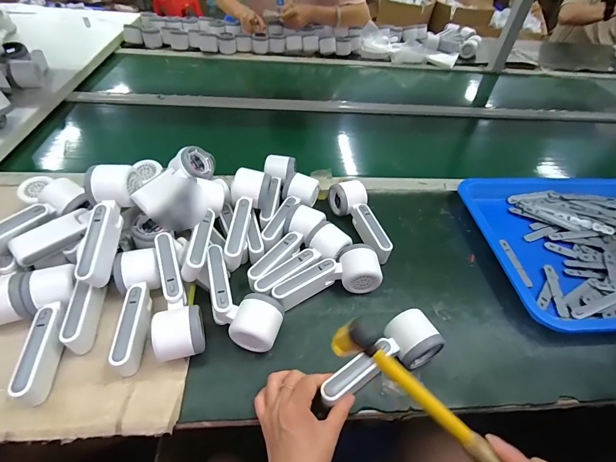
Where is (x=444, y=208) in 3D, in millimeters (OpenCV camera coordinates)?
(267, -43, 656)

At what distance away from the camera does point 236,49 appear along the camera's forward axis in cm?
117.6

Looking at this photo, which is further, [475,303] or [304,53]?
[304,53]

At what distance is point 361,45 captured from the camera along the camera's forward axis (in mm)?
1292

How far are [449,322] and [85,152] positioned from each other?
3.119 ft

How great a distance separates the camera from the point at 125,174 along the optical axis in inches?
18.22

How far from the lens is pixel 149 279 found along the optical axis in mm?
458

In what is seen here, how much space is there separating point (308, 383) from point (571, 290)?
0.45 m

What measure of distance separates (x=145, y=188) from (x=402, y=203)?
446mm

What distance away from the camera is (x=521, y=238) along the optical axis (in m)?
0.60

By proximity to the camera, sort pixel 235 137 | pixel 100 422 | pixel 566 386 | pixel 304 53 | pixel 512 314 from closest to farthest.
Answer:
1. pixel 100 422
2. pixel 566 386
3. pixel 512 314
4. pixel 235 137
5. pixel 304 53

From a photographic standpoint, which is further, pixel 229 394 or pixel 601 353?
pixel 601 353

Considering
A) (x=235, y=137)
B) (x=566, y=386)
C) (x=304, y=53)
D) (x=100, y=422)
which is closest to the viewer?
(x=100, y=422)

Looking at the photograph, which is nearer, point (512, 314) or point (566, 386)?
point (566, 386)

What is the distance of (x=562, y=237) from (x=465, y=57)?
0.99m

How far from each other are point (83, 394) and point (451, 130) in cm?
132.9

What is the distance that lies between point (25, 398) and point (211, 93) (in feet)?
4.21

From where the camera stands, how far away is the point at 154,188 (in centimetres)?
49.5

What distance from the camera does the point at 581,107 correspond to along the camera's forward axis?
142.5 cm

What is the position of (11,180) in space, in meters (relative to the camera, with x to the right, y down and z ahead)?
(-0.571, -0.098, 0.648)

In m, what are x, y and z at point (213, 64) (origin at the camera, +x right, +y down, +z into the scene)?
(-0.314, -0.553, 1.119)

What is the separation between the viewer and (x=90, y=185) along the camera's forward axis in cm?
45.0

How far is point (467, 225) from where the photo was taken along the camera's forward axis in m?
0.62
